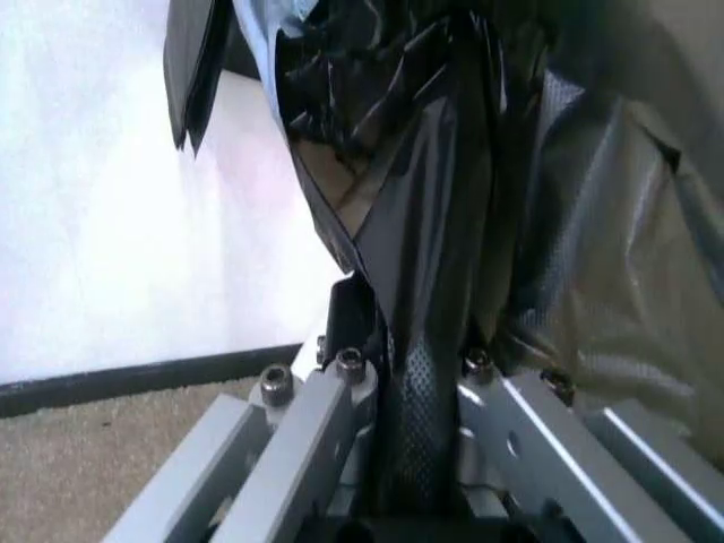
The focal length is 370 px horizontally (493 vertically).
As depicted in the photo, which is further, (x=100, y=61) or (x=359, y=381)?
(x=100, y=61)

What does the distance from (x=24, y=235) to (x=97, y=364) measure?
0.19 metres

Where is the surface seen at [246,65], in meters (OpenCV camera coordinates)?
(-0.103, -0.140, 0.326)

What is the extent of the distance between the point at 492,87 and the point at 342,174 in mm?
52

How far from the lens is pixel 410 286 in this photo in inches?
3.97

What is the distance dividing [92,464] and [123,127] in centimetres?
36.8

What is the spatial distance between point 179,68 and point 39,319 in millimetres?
339

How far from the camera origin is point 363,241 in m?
0.11

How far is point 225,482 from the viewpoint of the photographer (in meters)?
0.07

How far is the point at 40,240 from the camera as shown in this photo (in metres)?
0.36

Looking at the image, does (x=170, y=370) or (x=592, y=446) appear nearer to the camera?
(x=592, y=446)

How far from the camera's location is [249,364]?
1.977 feet

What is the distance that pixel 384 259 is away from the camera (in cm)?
10.4

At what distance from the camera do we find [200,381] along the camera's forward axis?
582 mm

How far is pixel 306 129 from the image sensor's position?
0.12 metres

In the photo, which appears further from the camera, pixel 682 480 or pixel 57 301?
pixel 57 301

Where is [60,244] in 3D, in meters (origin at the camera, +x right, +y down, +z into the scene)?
(-0.309, -0.023, 0.372)

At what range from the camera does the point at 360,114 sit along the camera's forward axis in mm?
112

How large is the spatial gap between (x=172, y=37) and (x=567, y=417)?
29.2cm

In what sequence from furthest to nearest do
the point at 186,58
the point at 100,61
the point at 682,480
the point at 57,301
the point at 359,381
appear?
the point at 57,301
the point at 100,61
the point at 186,58
the point at 359,381
the point at 682,480

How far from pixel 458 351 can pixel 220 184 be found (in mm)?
358

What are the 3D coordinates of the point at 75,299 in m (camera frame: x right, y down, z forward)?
(-0.332, 0.022, 0.421)

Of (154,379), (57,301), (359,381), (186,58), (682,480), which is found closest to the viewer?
(682,480)
